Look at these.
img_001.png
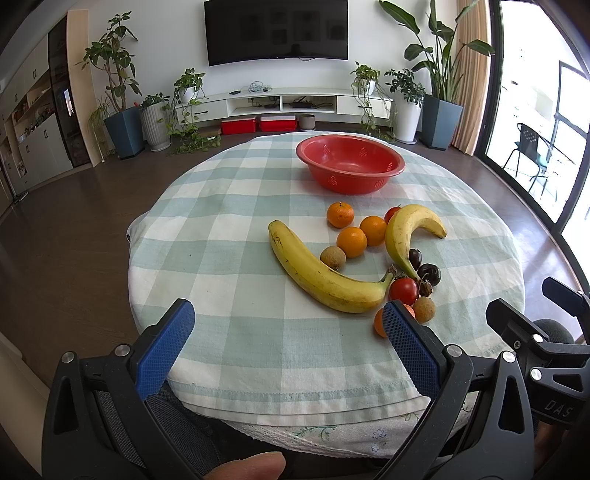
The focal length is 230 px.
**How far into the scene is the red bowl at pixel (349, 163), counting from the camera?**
The distance between the camera and the red bowl at pixel (349, 163) comes out to 46.9 centimeters.

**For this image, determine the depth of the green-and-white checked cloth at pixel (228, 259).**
Seen from the camera, the green-and-white checked cloth at pixel (228, 259) lies at a depth of 28.4 centimeters.

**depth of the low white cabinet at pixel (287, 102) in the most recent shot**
The low white cabinet at pixel (287, 102) in the most recent shot lies at roughly 201.0 centimeters from the camera.

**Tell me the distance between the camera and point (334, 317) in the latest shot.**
The estimated depth of point (334, 317) in the latest shot from the camera is 22.2 centimeters.

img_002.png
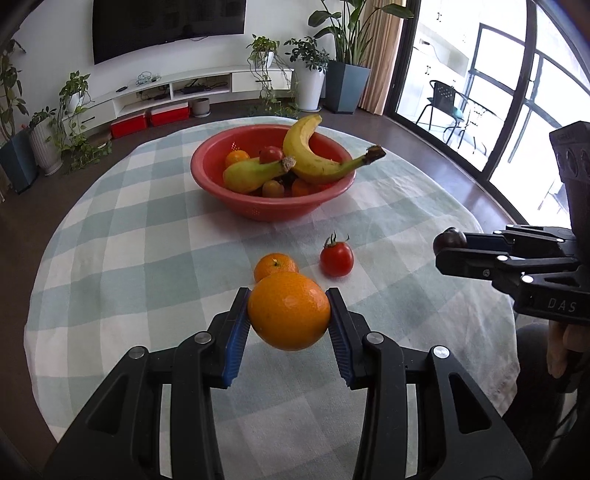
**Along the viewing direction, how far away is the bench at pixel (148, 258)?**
The distance between the camera and the bench at pixel (148, 258) comes out to 21.5 centimeters.

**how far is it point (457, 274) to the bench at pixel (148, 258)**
The bench at pixel (148, 258) lies at a distance from point (457, 274) of about 28.3 centimeters.

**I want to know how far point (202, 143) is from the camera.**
By my estimate, point (202, 143) is 27.5 centimeters from the camera.

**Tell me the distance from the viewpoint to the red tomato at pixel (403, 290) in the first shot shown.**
The red tomato at pixel (403, 290) in the first shot shown appears at a camera distance of 21.3 centimeters.

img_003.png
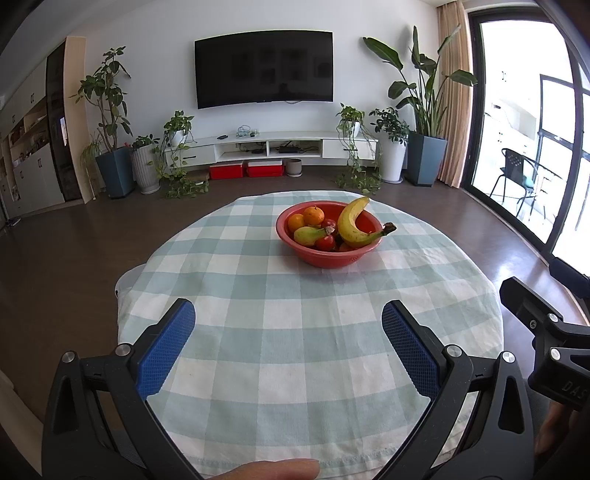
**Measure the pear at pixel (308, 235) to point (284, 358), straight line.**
The pear at pixel (308, 235) and point (284, 358) sit about 19.5 centimeters from each other.

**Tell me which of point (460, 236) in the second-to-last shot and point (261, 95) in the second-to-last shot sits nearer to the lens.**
Depth-wise, of point (460, 236) in the second-to-last shot and point (261, 95) in the second-to-last shot, the nearer is point (460, 236) in the second-to-last shot.

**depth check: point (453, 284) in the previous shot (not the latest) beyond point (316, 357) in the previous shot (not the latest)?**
Yes.

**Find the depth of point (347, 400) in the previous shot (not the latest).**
Seen from the camera, point (347, 400) in the previous shot (not the latest) lies at a depth of 14.4 centimeters.

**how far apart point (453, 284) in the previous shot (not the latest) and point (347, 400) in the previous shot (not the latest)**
In the real scene, point (453, 284) in the previous shot (not the latest) and point (347, 400) in the previous shot (not the latest) are separated by 18.9 centimeters, point to point.

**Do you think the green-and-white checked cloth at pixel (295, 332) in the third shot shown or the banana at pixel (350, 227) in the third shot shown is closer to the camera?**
In the depth comparison of the green-and-white checked cloth at pixel (295, 332) in the third shot shown and the banana at pixel (350, 227) in the third shot shown, the closer one is the green-and-white checked cloth.

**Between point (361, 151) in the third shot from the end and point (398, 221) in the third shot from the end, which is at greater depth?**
In terms of distance to the camera, between point (361, 151) in the third shot from the end and point (398, 221) in the third shot from the end the larger belongs to point (361, 151) in the third shot from the end.

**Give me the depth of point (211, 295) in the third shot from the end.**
The estimated depth of point (211, 295) in the third shot from the end from the camera is 24.3 centimeters.

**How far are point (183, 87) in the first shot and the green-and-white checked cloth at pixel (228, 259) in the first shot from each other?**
The real-world distance between point (183, 87) in the first shot and the green-and-white checked cloth at pixel (228, 259) in the first shot is approximately 219.7 centimeters.

